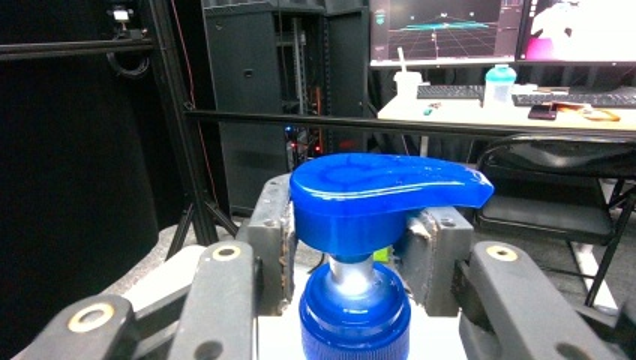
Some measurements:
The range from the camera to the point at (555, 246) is 1.57 m.
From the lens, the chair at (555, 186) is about 1.18 m away.
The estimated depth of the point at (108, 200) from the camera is 1.30 m.
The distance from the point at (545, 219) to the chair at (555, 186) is 0.18 m.
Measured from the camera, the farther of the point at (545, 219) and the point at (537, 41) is the point at (537, 41).
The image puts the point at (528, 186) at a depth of 1.20 m.
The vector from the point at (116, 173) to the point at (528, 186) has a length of 1.61 m.
